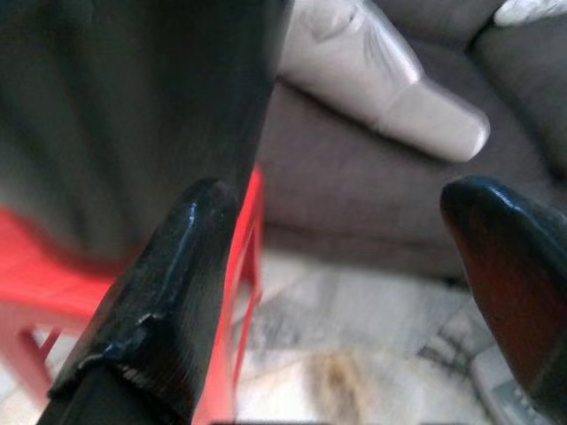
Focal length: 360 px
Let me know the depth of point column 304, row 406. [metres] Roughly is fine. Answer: It's 0.72 m away.
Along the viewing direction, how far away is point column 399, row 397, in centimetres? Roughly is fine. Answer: Its depth is about 77 cm.
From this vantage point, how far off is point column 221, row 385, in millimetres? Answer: Point column 221, row 385 sits about 447 mm away.
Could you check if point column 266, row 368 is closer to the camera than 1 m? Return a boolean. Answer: True
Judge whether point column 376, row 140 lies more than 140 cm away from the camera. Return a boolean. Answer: False
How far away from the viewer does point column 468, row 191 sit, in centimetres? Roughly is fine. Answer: Looks like 9 cm.
